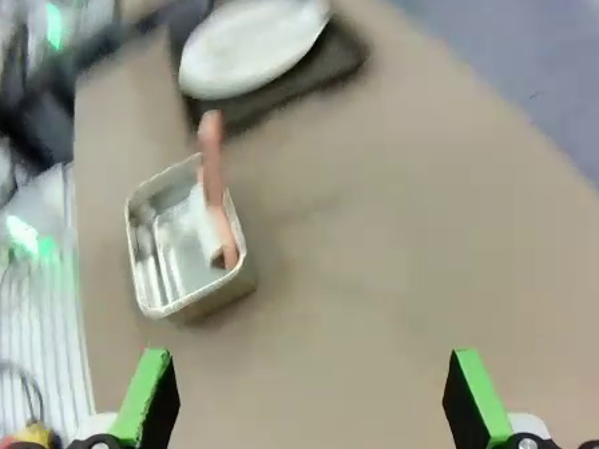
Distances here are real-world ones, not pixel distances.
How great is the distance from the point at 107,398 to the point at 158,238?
203mm

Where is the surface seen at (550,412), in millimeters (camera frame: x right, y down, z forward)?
(208, 157, 347)

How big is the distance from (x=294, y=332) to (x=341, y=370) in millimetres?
63

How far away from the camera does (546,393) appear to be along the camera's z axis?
35.7 cm

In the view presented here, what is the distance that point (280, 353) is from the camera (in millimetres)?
457

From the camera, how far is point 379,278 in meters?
0.467

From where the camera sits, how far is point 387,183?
1.721 ft

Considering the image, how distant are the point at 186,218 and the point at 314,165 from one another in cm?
17.0

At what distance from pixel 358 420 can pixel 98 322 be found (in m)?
0.336

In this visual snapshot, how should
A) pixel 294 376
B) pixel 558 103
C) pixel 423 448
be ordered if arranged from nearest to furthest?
pixel 423 448 → pixel 294 376 → pixel 558 103

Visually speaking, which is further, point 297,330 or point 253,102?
point 253,102

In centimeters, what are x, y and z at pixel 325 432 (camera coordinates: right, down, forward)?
(2.2, 18.3, 40.2)

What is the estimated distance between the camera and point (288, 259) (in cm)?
51.2

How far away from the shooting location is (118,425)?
10.1cm

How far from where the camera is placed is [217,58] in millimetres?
740

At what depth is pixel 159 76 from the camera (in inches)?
31.58

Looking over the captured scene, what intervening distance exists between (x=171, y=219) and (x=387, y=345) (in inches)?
12.34

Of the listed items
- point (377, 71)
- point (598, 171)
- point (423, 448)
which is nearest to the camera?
point (423, 448)

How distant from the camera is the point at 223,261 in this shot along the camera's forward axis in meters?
0.494

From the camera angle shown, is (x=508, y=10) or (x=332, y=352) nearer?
(x=332, y=352)

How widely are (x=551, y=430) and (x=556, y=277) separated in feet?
0.470

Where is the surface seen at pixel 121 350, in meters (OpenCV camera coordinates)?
(-0.204, 0.142, 0.517)

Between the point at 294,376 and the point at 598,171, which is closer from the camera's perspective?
the point at 294,376
